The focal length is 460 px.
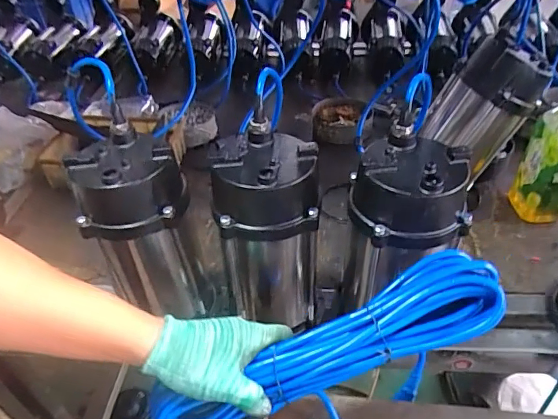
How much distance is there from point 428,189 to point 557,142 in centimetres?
36.0

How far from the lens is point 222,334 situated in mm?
425

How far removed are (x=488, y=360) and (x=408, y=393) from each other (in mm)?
130

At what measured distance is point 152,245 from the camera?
1.778 ft

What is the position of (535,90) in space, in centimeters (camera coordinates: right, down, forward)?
(36.4, -16.5, 65.6)

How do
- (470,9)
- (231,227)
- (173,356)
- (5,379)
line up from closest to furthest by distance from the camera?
(173,356), (231,227), (5,379), (470,9)

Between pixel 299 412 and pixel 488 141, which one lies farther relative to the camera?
pixel 488 141

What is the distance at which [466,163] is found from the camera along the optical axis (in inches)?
18.49

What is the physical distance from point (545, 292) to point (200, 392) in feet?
1.68

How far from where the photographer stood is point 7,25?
4.477 feet

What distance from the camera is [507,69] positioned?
622 millimetres

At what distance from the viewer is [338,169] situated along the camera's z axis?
2.994ft

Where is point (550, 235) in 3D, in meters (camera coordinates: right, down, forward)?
(0.438, 0.045, 0.723)

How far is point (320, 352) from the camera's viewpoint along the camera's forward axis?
1.401ft

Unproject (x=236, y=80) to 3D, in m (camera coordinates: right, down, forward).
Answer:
(-0.107, -0.329, 1.227)

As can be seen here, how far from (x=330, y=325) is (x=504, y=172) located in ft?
1.96

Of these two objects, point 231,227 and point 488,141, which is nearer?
point 231,227

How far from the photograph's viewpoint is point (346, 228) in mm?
786

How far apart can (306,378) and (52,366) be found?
4.204ft

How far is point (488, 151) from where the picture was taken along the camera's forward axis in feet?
2.42

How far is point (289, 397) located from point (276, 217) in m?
0.18

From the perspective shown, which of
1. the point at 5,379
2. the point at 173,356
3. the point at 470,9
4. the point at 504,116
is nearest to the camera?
the point at 173,356

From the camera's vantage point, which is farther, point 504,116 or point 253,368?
point 504,116
